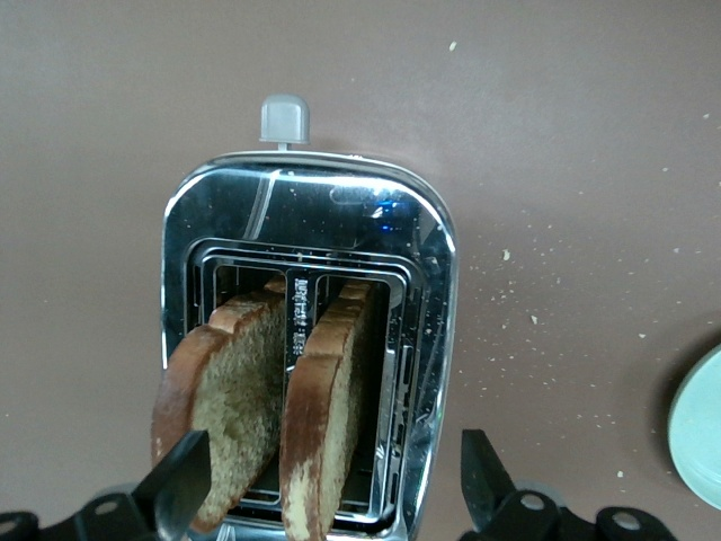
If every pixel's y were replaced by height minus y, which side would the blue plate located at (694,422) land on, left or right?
right
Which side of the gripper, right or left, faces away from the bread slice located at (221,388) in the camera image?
right
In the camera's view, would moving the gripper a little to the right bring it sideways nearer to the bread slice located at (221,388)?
no
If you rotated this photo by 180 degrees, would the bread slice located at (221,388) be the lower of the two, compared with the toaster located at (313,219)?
no
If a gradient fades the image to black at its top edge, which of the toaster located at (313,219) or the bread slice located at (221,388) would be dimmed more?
the toaster
